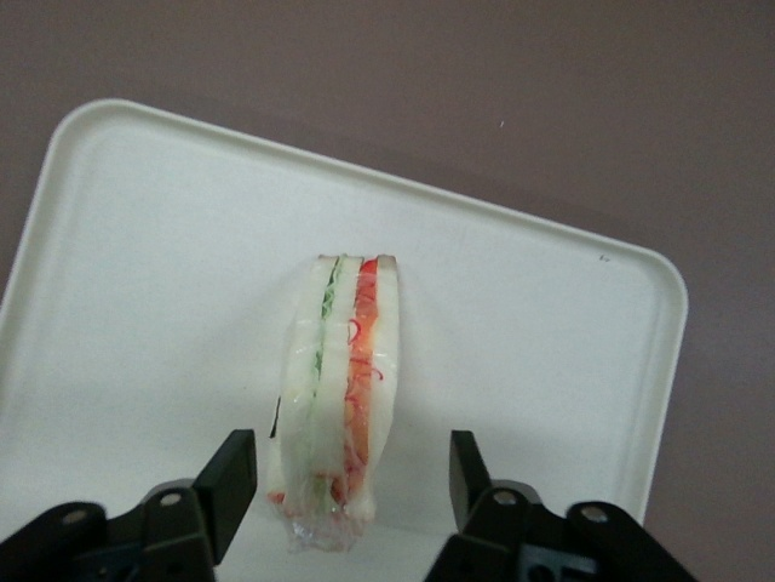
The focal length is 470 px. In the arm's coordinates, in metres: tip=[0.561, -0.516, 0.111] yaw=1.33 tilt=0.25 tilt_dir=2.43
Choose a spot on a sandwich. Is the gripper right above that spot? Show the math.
Sandwich: at (340, 388)
Going straight down, the gripper lands at: (353, 431)
Offset right in the image ≈ -0.004 m
Offset up in the image ≈ 0.017 m
Image right, in the arm's axes = (cos(yaw), sin(yaw)) = (cos(1.33), sin(1.33)) = (0.238, 0.971)
Image up, in the arm's axes = (-sin(yaw), cos(yaw)) = (-0.971, 0.238)
Move = offset right * image right + offset up * image up = -0.004 * (0.238, 0.971) + 0.017 * (-0.971, 0.238) = (-0.017, 0.000) m
New position = tip + move = (0.561, -0.516) + (-0.017, 0.000) = (0.544, -0.516) m
Distance to move = sqrt((-0.017)^2 + 0.000^2) = 0.017 m
Lined up (within 0.02 m)? 0.017 < 0.02, so yes
